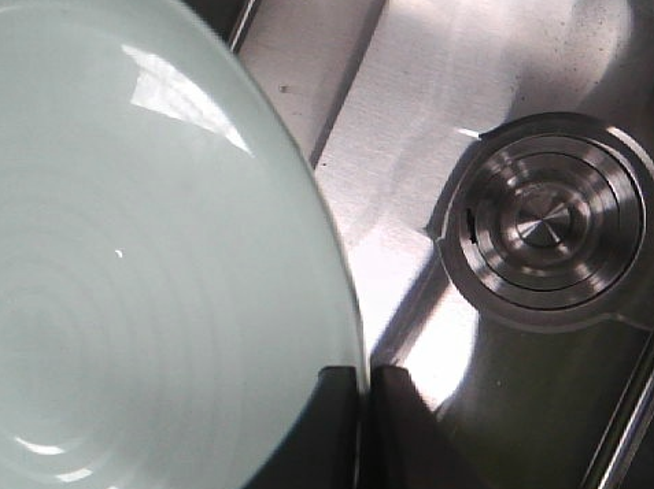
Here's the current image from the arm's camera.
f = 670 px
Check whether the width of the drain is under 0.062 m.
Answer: no
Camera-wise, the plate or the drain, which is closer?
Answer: the plate
